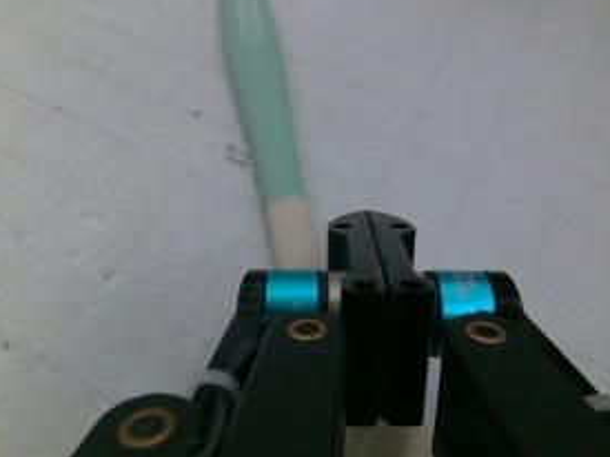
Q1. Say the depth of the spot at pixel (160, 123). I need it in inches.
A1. 5.7 in.

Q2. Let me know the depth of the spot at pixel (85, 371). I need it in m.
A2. 0.104 m.

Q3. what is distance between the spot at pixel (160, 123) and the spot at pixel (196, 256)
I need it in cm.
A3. 4.7 cm.

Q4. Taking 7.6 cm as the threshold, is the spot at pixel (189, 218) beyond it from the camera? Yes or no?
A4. Yes.

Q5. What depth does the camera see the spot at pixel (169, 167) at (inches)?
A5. 5.3 in.

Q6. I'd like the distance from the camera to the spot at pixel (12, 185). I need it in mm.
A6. 128 mm.

